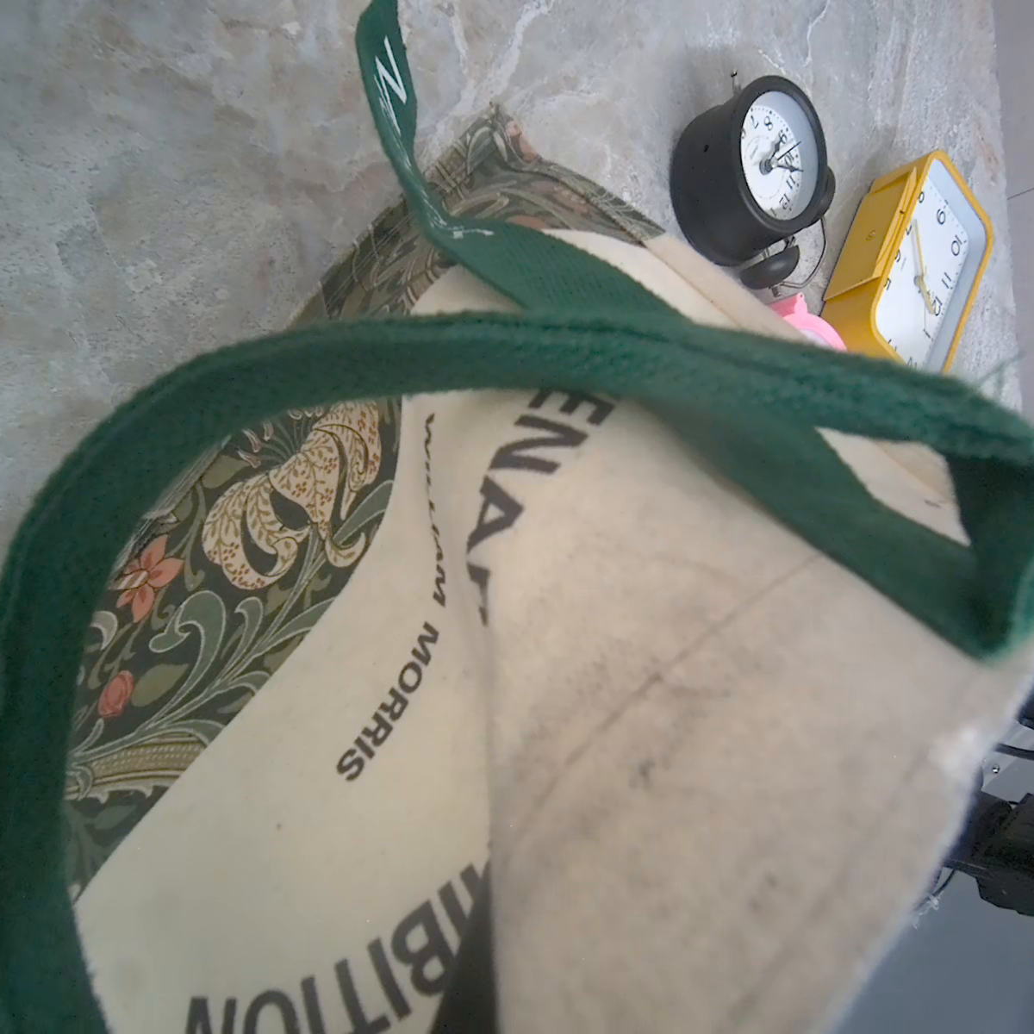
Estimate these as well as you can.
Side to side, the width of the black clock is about 105 millimetres.
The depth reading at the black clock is 362 millimetres.
